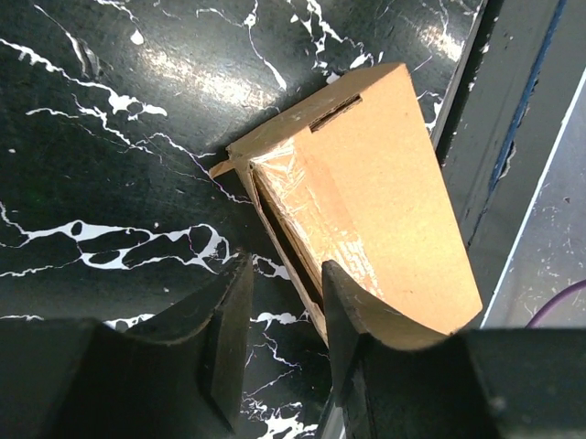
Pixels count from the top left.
Of the two, pixel column 79, row 37 and pixel column 505, row 212, which is closest to the camera?

Pixel column 79, row 37.

What depth would a depth sensor at the camera report for pixel column 452, row 52 (mm)?

247 mm.

Verify: pixel column 108, row 124 has smaller depth from the camera than pixel column 220, row 311.

No.

